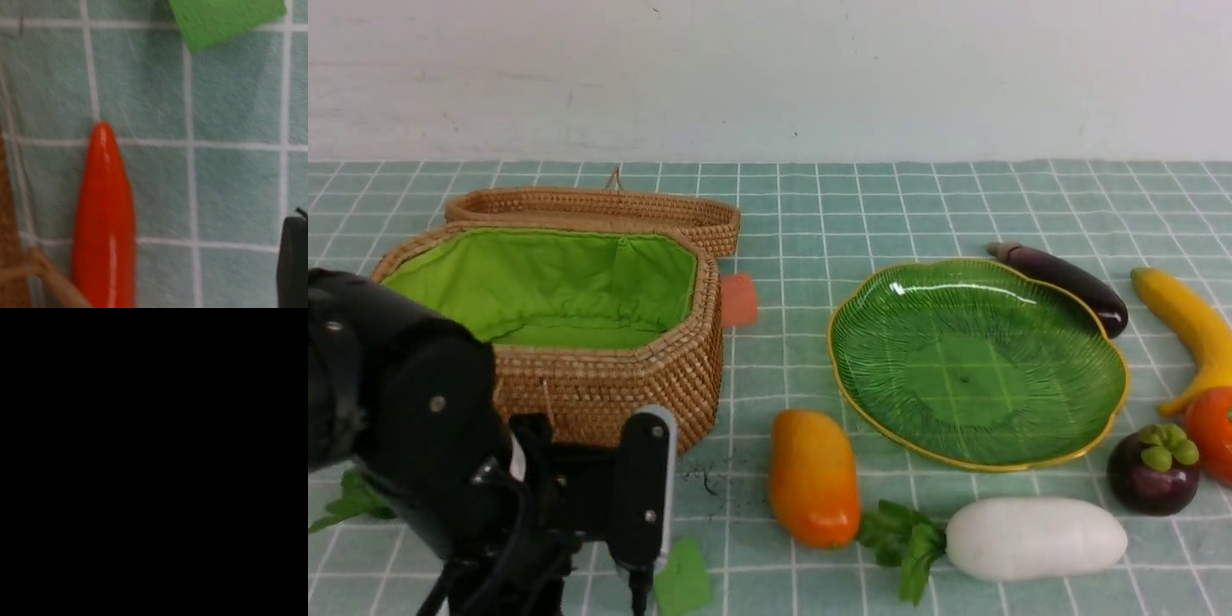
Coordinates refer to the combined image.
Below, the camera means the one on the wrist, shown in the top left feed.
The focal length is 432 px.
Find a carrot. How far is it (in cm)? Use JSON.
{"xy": [104, 212], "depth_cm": 18.4}
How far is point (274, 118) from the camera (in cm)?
18.1
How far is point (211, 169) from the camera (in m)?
0.191
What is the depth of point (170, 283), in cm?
21.2
